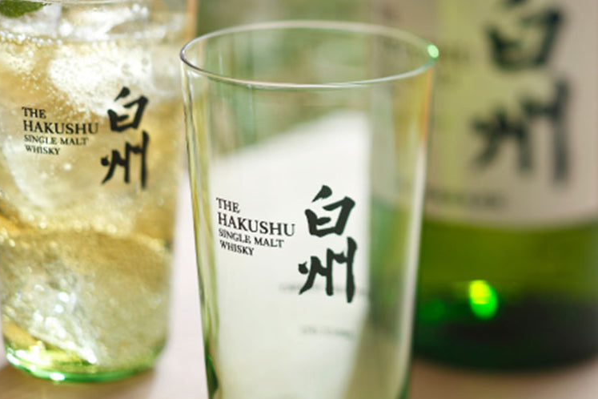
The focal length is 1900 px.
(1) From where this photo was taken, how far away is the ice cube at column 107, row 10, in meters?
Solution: It's about 0.57 meters away.
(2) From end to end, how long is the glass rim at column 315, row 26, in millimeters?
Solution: It comes to about 77 millimeters.
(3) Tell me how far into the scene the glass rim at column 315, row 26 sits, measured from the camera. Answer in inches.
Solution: About 24 inches.
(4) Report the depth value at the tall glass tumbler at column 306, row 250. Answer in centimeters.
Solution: It's roughly 53 centimeters from the lens.
